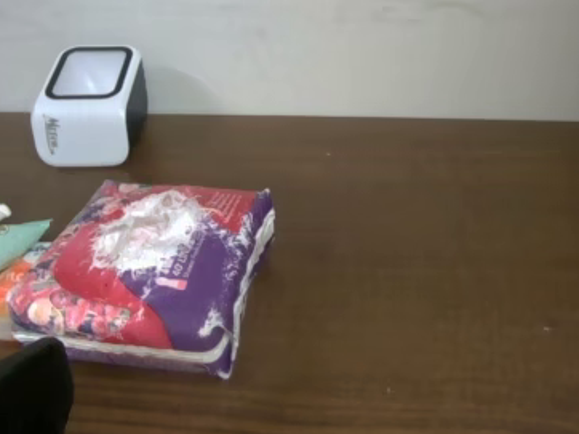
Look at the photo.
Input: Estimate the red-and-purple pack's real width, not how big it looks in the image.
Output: 12.0cm
